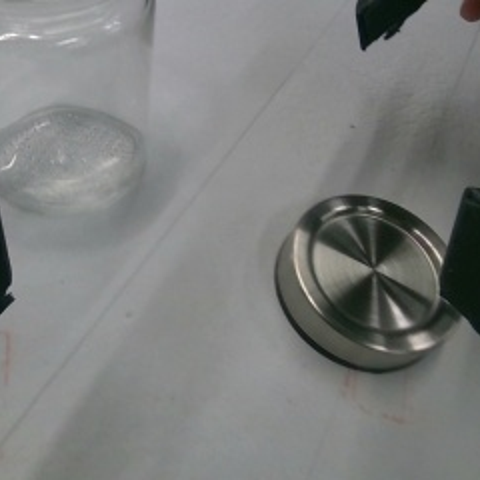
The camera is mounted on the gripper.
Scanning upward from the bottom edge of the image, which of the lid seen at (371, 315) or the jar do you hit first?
The lid.
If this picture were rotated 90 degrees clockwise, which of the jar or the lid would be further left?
The lid.
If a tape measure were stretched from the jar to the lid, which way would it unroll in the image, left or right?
Right.
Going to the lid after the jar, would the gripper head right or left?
Right.
